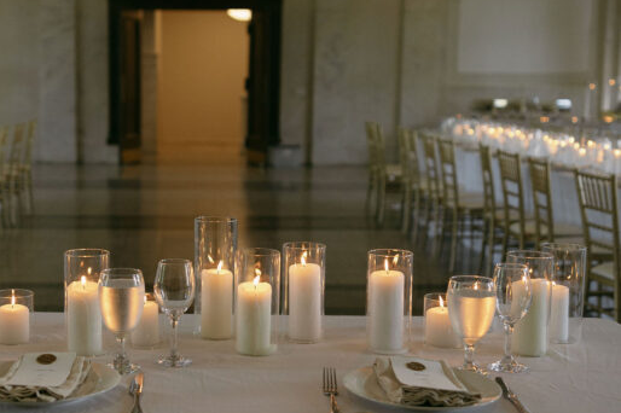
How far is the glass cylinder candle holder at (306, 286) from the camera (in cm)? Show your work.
Edge pixels: (303, 242), (303, 342)
Real span ≈ 23.7 cm
Span in pixels = 342 - 242 = 100 px
Focal length ≈ 1000 px
Distance from the camera = focal length · real span / span in pixels = 1000 · 23.7 / 100 = 237.0 cm
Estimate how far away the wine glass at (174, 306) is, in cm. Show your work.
Edge pixels: (174, 258), (174, 368)
Real span ≈ 23.6 cm
Span in pixels = 368 - 258 = 110 px
Distance from the camera = focal length · real span / span in pixels = 1000 · 23.6 / 110 = 214.5 cm
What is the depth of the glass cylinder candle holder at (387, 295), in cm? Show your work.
Edge pixels: (390, 248), (387, 355)
Real span ≈ 24.0 cm
Span in pixels = √((390 - 387)² + (355 - 248)²) = 107 px
Distance from the camera = focal length · real span / span in pixels = 1000 · 24.0 / 107 = 224.3 cm
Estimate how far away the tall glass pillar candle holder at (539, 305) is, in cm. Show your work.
Edge pixels: (528, 249), (535, 357)
Real span ≈ 24.2 cm
Span in pixels = √((535 - 528)² + (357 - 249)²) = 108 px
Distance from the camera = focal length · real span / span in pixels = 1000 · 24.2 / 108 = 224.1 cm
